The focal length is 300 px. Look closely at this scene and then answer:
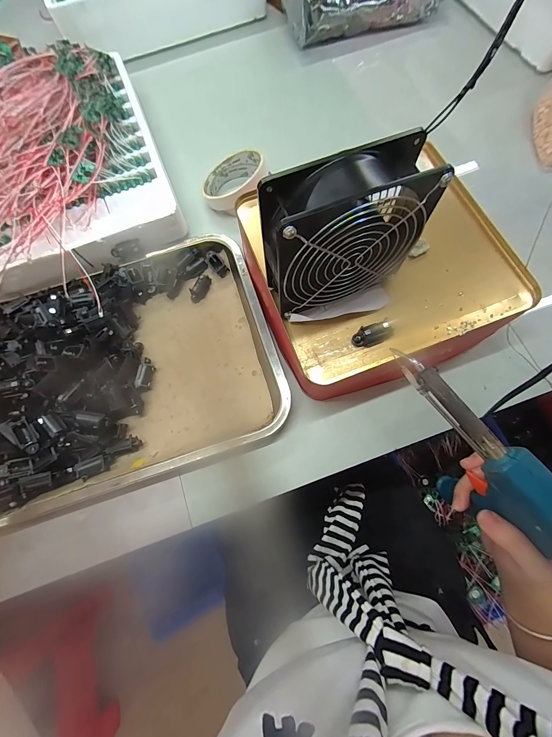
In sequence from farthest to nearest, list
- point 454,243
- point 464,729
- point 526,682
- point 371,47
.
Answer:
point 371,47 > point 454,243 > point 526,682 > point 464,729

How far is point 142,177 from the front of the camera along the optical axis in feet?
1.277

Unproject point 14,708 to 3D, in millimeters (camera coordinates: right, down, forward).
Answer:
(-163, 212, 186)

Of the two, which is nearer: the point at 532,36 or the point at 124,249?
the point at 124,249

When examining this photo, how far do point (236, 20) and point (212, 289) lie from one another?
1.684 ft

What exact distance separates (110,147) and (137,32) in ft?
0.922

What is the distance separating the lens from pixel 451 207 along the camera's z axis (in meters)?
0.314

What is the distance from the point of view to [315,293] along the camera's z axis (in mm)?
260

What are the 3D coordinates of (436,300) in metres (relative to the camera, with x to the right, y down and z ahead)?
(0.154, -0.065, 0.286)

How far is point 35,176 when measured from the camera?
0.359 meters

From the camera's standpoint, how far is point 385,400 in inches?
12.42

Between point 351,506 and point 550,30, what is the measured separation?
714 millimetres

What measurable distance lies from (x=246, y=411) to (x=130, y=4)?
667 mm

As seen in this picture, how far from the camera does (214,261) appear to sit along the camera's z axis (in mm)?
370

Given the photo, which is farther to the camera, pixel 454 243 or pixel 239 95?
pixel 239 95

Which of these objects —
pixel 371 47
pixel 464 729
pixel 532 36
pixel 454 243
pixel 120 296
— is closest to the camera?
pixel 464 729

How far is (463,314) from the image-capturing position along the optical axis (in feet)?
0.913

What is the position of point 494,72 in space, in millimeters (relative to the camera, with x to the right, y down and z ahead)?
(357, -485, 488)

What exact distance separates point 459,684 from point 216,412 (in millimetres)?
280

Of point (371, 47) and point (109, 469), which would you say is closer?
point (109, 469)

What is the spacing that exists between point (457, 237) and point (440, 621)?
44.1 centimetres

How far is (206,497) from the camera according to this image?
312mm

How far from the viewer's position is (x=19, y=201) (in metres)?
0.349
